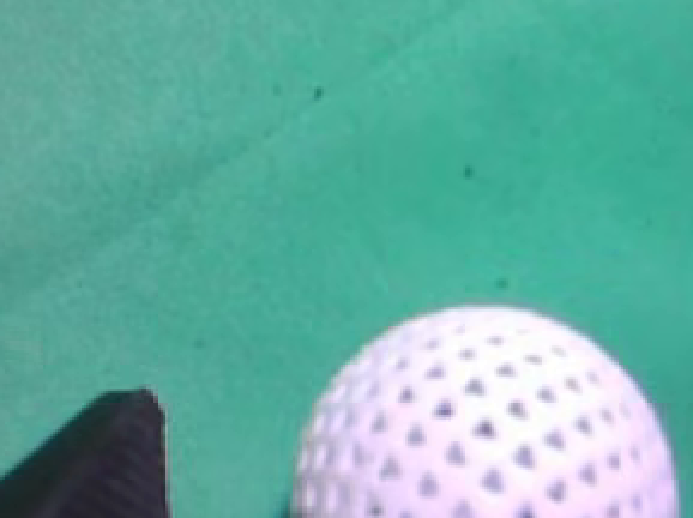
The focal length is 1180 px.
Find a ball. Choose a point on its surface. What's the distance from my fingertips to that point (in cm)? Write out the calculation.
Where the fingertips would meet: pixel (487, 482), depth ≈ 12.0 cm
Ball: pixel (483, 512), depth ≈ 10.2 cm
Ahead = object depth − fingertip depth = 10.2 − 12.0 = -1.8 cm
Right of the fingertips ≈ -0.1 cm
Down from the fingertips ≈ -0.2 cm
Straight-line distance = √(ahead² + right² + down²) = √((-1.8)² + (-0.1)² + (-0.2)²) = 1.8 cm
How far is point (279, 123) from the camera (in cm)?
14.7
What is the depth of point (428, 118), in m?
0.148
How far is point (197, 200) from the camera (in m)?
0.145
